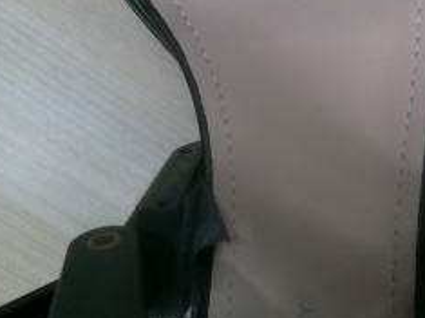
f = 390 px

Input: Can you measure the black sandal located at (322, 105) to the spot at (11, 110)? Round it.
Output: Around 10 cm.
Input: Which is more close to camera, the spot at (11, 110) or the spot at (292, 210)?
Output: The spot at (292, 210), I think.
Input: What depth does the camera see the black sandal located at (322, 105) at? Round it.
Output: Estimated at 7 cm.
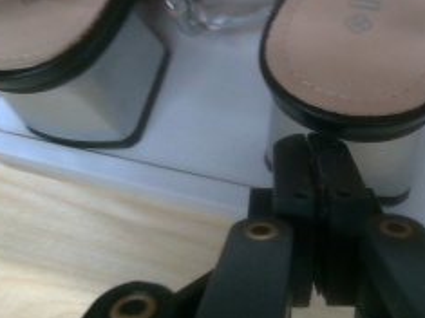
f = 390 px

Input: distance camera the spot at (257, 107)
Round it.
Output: It's roughly 16 cm from the lens.
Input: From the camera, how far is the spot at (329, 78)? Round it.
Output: Estimated at 9 cm.
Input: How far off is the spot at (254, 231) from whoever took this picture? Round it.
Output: Roughly 7 cm from the viewpoint.
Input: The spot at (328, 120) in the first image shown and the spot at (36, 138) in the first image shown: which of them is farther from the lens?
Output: The spot at (36, 138) in the first image shown lies farther out.
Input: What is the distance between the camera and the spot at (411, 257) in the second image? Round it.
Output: 6 cm from the camera.
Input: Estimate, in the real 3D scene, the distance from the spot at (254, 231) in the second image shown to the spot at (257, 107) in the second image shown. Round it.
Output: The distance is about 9 cm.
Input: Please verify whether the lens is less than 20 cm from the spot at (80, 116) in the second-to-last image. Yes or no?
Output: yes
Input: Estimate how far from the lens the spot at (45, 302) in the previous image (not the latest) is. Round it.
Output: The spot at (45, 302) in the previous image (not the latest) sits about 7 cm away.
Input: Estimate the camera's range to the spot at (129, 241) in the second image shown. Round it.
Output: It's roughly 16 cm from the lens.
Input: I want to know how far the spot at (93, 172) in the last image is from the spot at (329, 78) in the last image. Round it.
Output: approx 10 cm
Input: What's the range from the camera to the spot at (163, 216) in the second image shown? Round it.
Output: The spot at (163, 216) in the second image shown sits about 16 cm away.
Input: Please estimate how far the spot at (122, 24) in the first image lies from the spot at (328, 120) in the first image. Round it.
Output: About 7 cm, straight-line.
